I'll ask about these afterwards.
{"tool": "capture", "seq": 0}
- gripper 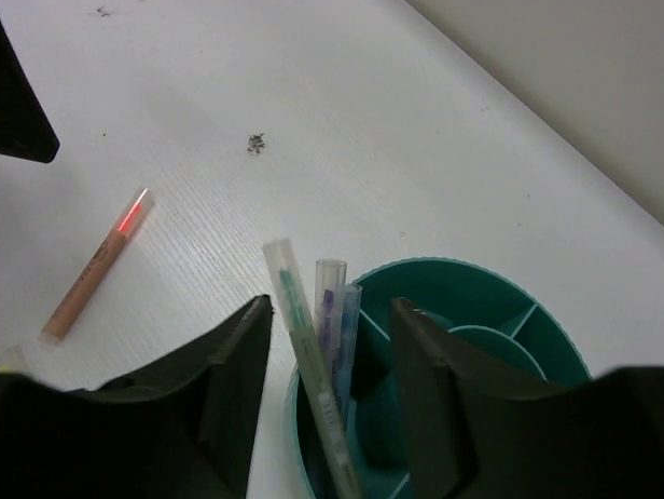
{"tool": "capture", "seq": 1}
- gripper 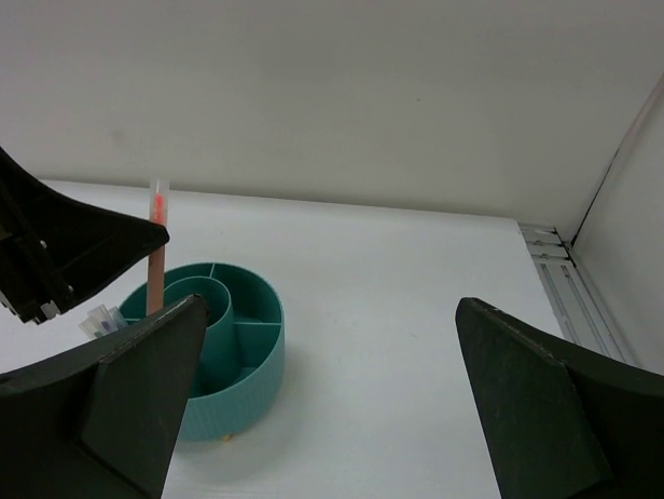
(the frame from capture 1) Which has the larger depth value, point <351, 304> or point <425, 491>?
point <351, 304>
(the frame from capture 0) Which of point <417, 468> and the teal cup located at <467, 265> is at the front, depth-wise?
point <417, 468>
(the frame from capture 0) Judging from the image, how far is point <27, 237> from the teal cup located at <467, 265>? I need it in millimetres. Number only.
280
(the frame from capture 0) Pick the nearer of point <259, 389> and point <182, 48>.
point <259, 389>
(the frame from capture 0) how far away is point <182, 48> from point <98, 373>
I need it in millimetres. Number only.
284
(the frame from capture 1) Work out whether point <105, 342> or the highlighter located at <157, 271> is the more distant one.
highlighter located at <157, 271>
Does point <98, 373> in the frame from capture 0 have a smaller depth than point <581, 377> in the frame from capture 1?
No
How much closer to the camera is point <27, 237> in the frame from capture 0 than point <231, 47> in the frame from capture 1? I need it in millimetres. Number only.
243
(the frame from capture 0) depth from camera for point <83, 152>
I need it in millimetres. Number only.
314
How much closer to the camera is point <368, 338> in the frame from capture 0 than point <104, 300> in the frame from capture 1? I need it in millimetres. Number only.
287
